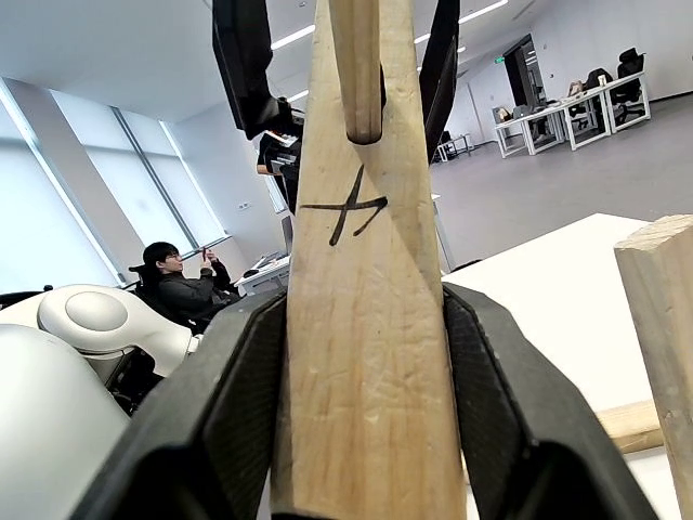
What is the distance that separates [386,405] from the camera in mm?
75

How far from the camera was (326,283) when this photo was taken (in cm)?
8.7

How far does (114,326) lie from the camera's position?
0.280 m

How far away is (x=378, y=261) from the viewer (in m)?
0.087

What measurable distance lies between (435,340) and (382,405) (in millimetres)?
20

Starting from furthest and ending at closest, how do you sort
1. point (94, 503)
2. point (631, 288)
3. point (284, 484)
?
point (631, 288), point (284, 484), point (94, 503)

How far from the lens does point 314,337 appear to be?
8.2 centimetres

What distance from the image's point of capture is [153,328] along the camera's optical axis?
1.011 feet

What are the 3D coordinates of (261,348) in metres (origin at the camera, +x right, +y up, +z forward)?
(-0.021, -0.016, 0.072)

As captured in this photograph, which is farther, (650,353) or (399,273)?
(650,353)

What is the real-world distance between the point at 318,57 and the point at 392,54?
0.026 m

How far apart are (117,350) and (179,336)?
57 millimetres

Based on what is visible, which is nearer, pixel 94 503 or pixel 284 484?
pixel 94 503

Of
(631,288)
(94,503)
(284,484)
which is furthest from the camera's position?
(631,288)

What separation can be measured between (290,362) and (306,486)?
2.7cm

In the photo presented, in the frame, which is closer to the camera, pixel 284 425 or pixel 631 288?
pixel 284 425

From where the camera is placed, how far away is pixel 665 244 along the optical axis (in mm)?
137

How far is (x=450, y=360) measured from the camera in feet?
0.266

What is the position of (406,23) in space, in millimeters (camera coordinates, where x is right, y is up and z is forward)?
(17, 90, 118)

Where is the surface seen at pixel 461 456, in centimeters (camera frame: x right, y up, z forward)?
(2.3, -4.0, 7.4)

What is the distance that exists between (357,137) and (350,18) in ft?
0.095

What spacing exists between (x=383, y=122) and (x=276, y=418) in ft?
0.290

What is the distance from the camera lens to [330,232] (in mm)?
91
